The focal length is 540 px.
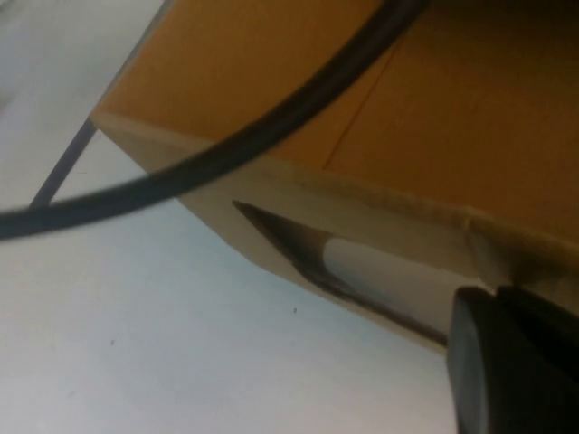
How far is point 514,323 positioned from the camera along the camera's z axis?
0.091m

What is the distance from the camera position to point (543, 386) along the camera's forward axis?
0.210 ft

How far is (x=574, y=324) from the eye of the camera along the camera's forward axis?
0.297 feet

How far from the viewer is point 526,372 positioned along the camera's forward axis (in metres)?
0.068
